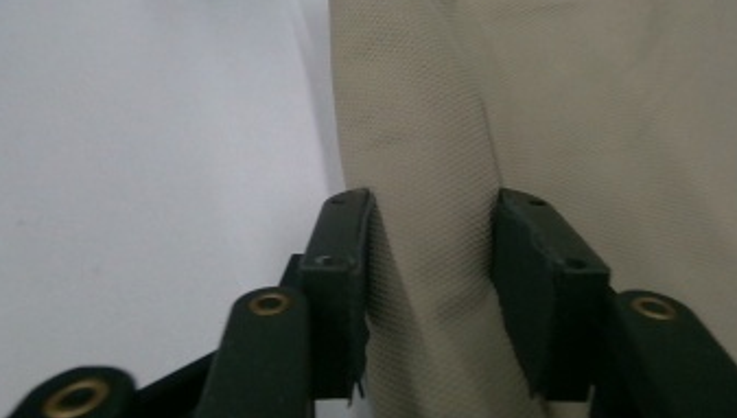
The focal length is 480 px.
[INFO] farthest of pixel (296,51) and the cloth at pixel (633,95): Pixel (296,51)
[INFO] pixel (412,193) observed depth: 0.091 meters
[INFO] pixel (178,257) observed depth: 0.117 meters
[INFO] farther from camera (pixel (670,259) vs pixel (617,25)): Pixel (617,25)
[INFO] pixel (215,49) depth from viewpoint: 0.143 meters
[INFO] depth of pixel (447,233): 0.089 meters
